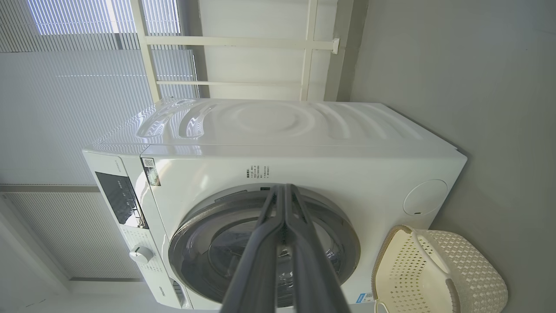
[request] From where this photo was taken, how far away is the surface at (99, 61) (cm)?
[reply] 119.8 cm
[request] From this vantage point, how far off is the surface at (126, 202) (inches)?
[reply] 17.2 in
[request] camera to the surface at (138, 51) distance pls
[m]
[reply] 1.174 m
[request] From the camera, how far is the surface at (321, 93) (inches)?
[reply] 46.2 in
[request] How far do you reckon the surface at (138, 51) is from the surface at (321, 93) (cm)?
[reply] 106.3 cm
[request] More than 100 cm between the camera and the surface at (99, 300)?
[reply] yes
